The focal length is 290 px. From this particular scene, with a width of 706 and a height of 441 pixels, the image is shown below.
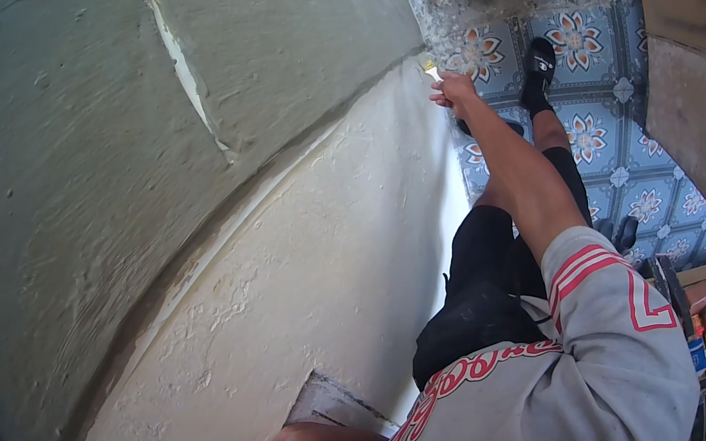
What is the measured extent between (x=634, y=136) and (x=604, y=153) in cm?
17.3

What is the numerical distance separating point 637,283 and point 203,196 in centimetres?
34.2

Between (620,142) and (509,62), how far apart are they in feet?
1.992

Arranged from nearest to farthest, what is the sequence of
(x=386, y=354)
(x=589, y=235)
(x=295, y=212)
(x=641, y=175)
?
(x=589, y=235) < (x=295, y=212) < (x=386, y=354) < (x=641, y=175)

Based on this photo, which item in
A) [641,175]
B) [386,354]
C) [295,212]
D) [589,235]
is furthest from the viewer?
[641,175]

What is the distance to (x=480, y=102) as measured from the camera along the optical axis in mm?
420

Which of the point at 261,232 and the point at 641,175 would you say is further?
the point at 641,175

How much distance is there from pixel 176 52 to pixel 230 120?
0.079 metres

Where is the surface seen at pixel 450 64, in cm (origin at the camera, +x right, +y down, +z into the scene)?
(34.4, -55.9, 89.3)

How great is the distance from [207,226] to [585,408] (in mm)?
300

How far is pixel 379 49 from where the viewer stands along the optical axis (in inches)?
20.12

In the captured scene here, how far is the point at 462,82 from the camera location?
0.470 m

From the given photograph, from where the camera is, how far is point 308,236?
32.1cm

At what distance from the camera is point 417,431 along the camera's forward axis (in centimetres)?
22.8

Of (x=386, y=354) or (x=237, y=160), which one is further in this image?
(x=386, y=354)

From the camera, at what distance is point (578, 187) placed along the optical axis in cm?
44.2

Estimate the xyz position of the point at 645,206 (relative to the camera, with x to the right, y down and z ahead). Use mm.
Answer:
(1436, -43, 872)

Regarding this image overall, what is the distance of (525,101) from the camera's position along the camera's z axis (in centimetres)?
85.1

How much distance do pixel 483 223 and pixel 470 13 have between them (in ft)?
2.385

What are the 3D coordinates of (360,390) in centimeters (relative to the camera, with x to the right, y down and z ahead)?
(0.6, 25.5, 38.0)

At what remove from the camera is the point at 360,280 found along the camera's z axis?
40.6cm

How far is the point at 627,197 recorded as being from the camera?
2.943ft

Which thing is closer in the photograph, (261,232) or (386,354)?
(261,232)
